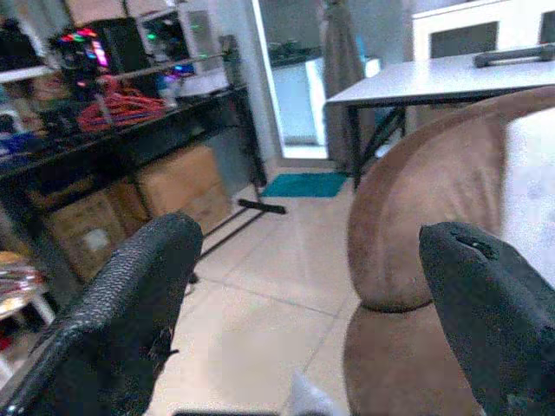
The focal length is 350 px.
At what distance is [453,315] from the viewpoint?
8.2 cm

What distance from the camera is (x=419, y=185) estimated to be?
0.698m

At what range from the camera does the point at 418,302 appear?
719 millimetres

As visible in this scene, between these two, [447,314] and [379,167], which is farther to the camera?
[379,167]

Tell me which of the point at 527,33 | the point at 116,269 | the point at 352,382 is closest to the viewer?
the point at 116,269

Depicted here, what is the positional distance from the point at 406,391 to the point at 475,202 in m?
0.395

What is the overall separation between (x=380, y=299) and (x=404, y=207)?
0.191 metres

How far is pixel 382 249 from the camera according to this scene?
0.671 metres

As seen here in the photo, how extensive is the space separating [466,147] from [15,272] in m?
1.473

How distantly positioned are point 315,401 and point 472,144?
1.915 ft

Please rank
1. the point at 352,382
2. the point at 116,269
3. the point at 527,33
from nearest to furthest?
1. the point at 116,269
2. the point at 352,382
3. the point at 527,33

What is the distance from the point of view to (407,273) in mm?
688

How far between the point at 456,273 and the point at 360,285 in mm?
664

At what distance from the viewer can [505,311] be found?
67mm

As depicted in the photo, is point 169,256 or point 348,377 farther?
point 348,377

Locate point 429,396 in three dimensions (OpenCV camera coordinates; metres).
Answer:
(0.222, 0.288, 0.540)

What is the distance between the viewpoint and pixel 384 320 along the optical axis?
27.84 inches

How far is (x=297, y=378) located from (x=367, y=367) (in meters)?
0.129

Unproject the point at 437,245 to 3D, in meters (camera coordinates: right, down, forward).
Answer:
(0.035, 0.009, 0.082)

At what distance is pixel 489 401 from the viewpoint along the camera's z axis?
6.8cm

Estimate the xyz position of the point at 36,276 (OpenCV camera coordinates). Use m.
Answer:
(-0.917, 0.249, 1.291)

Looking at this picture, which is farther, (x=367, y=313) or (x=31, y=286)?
(x=31, y=286)

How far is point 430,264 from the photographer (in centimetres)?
8.8
